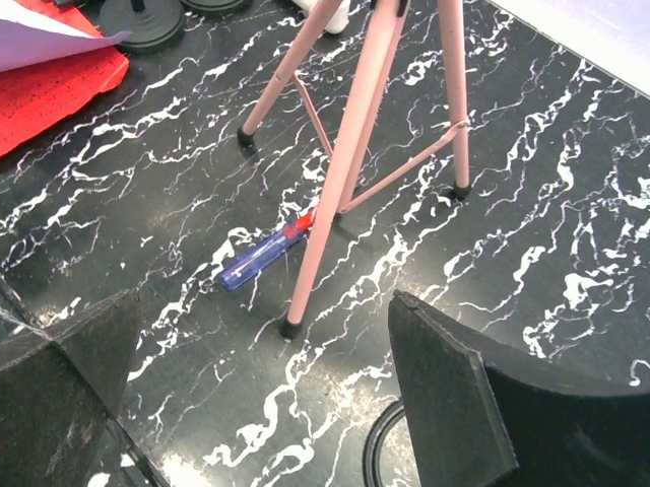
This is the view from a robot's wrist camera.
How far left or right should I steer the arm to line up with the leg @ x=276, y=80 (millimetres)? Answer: 4 mm to the right
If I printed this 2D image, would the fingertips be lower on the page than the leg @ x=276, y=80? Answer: yes
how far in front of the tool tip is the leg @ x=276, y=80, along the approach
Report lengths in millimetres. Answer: 269 mm
